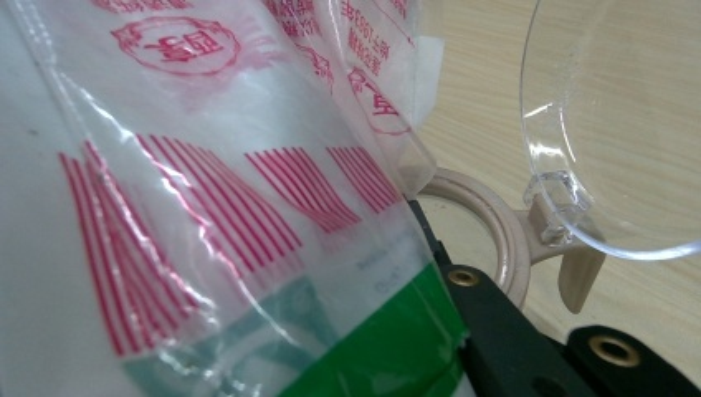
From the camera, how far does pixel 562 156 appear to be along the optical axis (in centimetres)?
11.2

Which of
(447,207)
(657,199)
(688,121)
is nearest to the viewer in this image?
(447,207)

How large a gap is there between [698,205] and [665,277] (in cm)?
5.6

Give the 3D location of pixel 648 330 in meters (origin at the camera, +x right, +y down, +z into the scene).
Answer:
(0.144, 0.064, 0.172)

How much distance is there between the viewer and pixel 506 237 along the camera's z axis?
11.9cm

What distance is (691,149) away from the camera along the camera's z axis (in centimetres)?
23.0

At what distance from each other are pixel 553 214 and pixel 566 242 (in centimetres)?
1.5

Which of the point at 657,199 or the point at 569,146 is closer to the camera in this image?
the point at 569,146

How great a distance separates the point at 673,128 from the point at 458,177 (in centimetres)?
20.9

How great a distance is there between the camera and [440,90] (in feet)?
1.075

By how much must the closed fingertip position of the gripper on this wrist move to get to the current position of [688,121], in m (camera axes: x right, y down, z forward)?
(0.221, -0.058, 0.130)

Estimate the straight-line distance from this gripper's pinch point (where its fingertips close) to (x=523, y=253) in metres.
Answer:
0.048

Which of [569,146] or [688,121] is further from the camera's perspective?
[688,121]

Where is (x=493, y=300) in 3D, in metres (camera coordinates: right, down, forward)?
(0.029, 0.021, 0.072)

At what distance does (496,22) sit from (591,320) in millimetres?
323

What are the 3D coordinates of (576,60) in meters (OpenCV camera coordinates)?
(0.069, -0.042, 0.108)

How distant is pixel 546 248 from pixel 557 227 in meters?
0.010

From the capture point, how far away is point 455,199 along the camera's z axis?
13.3 centimetres

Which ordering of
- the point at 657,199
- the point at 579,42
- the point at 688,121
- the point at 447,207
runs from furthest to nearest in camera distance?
the point at 688,121 > the point at 657,199 > the point at 447,207 > the point at 579,42

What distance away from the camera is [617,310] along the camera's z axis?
0.593ft

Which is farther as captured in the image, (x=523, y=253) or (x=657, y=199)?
(x=657, y=199)

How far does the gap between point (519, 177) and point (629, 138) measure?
7.9 cm

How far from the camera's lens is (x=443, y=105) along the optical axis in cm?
31.4

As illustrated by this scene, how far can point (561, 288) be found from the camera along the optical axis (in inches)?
6.39

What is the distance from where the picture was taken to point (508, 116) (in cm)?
28.6
